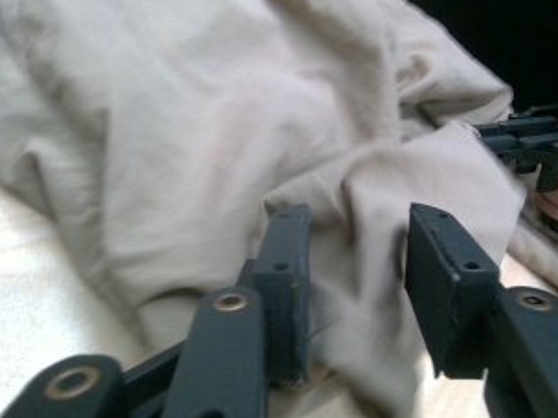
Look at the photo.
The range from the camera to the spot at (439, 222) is 9.4 cm.
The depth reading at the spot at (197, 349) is 6.0 cm.
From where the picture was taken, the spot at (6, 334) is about 10.7 cm away.
